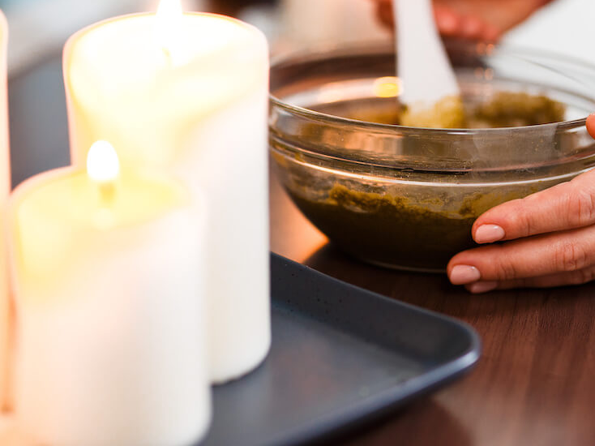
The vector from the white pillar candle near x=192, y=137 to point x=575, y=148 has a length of 218 mm.
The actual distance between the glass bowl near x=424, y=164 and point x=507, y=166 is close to 41 mm.
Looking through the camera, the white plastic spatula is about 853 mm away.
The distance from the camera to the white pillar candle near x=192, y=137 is 596 mm.
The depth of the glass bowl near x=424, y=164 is 705 mm.
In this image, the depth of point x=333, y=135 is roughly 722 mm.
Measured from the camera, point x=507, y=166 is 706 mm away.
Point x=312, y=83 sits 866 mm from the camera.
